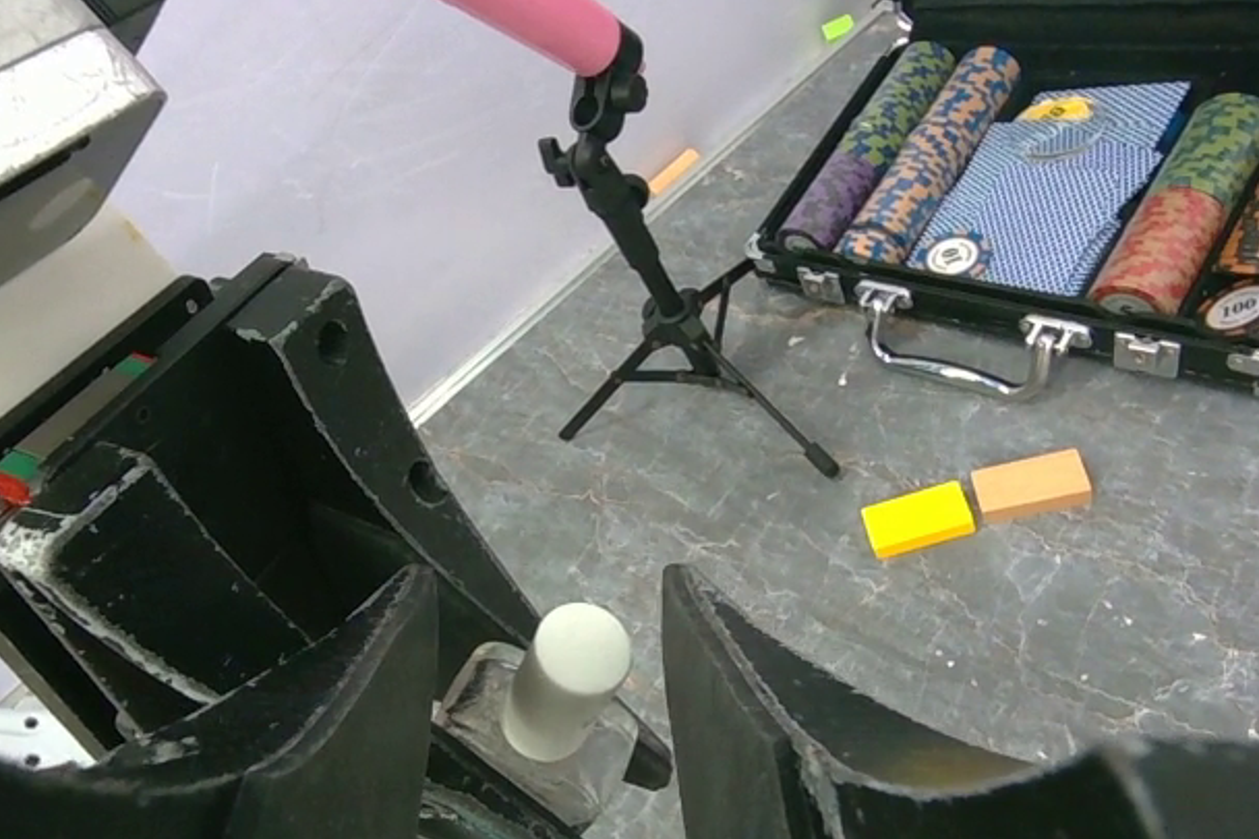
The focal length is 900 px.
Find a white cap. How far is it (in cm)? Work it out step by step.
Location: (572, 674)
Opposite edges: (521, 661), (605, 703)
Span in the image = sqrt((605 - 521)^2 + (703 - 661)^2) = 94 px
True span ≈ 1.4 cm
Distance = focal length * true span / span in the image = 900 * 1.4 / 94 = 13.4 cm
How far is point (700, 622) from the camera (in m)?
0.112
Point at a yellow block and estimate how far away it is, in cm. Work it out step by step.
Location: (914, 521)
Opposite edges: (868, 535), (967, 506)
Span in the image = sqrt((967 - 868)^2 + (535 - 506)^2) = 103 px
True span ≈ 5.0 cm
Distance = focal length * true span / span in the image = 900 * 5.0 / 103 = 43.7 cm
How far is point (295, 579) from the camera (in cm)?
17.8
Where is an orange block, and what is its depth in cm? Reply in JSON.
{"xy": [1042, 483], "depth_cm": 43.6}
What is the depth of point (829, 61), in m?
0.702
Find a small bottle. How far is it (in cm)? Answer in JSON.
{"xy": [535, 715], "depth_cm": 14.5}
